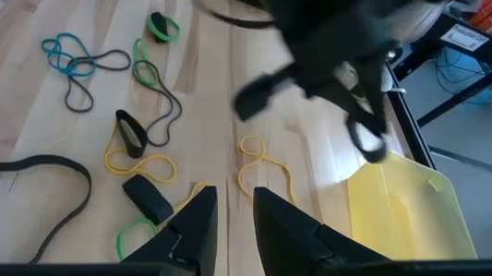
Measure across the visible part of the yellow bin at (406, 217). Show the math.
True span ~ 14.1 cm
Edges: (349, 207), (459, 205)
Span in the image = sqrt((459 - 349)**2 + (207 - 205)**2) = 110 px
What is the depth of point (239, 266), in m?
0.306
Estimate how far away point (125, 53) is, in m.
0.399
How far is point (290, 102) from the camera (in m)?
0.476
